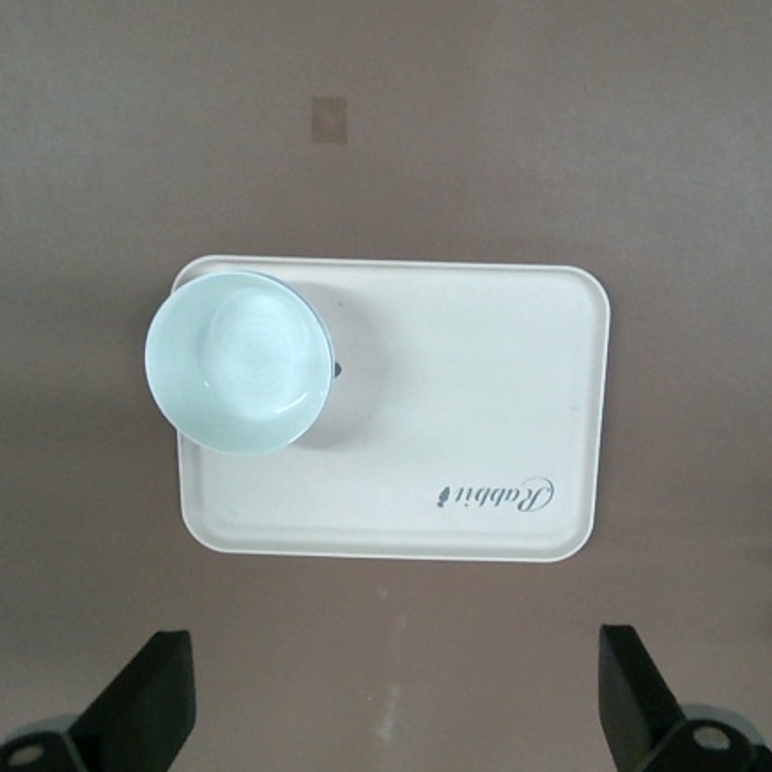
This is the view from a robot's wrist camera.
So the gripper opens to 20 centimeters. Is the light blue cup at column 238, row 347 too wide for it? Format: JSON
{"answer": false}
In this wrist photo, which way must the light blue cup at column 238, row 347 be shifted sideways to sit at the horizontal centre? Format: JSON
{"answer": "right"}
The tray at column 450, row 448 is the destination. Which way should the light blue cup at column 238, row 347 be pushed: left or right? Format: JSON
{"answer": "right"}
